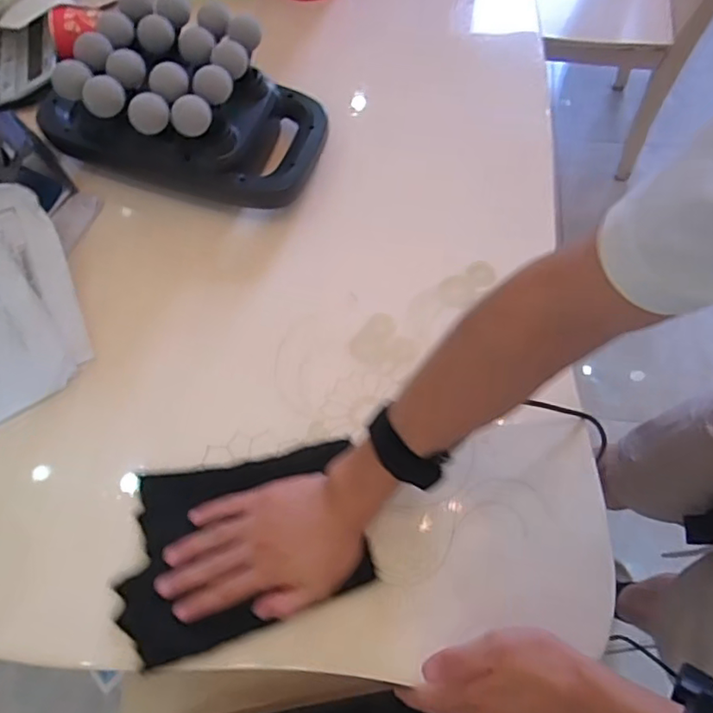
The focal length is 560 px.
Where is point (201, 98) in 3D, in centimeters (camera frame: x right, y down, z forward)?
(-14.4, -23.8, 49.2)

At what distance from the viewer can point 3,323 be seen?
529 millimetres

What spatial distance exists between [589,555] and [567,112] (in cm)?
141.1

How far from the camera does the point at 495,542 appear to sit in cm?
48.1

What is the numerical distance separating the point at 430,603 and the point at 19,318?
0.46 meters

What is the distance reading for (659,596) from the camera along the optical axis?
2.836 ft

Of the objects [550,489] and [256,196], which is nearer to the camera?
[550,489]

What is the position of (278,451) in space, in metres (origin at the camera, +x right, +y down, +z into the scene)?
(-0.072, 0.082, 0.506)

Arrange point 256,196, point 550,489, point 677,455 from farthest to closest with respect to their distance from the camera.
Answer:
point 677,455, point 256,196, point 550,489

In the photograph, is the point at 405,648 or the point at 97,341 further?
the point at 97,341

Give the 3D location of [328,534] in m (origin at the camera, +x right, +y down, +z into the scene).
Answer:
(-0.024, 0.137, 0.450)

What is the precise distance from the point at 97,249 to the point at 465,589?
472mm

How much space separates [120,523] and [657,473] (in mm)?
607

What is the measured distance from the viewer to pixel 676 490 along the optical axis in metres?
0.68

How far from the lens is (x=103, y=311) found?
54.9 cm

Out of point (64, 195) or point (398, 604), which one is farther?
point (64, 195)

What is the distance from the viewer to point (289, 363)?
0.54 metres

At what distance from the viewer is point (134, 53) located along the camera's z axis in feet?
1.68

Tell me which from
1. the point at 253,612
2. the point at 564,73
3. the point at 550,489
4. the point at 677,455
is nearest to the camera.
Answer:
the point at 253,612

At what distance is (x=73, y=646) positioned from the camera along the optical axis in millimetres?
446

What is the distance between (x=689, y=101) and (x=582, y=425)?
60.46 inches

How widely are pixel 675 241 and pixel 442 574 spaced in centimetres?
33.0

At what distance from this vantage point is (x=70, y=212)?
60.2 cm
